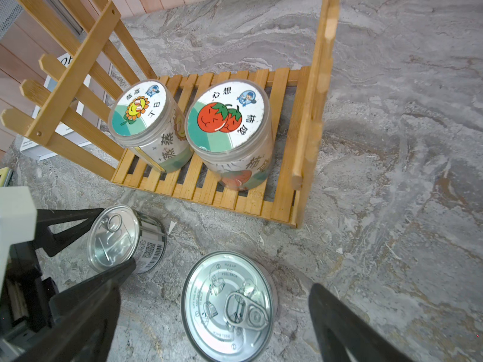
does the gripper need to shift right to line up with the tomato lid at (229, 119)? yes
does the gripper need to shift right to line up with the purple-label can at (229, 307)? yes
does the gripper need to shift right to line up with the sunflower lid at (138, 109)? no
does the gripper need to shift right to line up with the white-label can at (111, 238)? no
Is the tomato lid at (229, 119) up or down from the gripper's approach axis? up
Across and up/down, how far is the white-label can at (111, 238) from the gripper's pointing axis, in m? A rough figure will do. left by 0.13 m; down by 0.08 m
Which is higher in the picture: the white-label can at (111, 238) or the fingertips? the white-label can at (111, 238)
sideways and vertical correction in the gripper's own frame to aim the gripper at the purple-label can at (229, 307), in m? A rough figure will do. right by 0.01 m; down by 0.07 m
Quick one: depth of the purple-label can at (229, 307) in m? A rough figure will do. 0.16 m
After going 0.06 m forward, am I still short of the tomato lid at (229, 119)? yes
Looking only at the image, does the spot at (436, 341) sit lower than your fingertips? yes
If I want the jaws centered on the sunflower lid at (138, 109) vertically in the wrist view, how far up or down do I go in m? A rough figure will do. up by 0.05 m
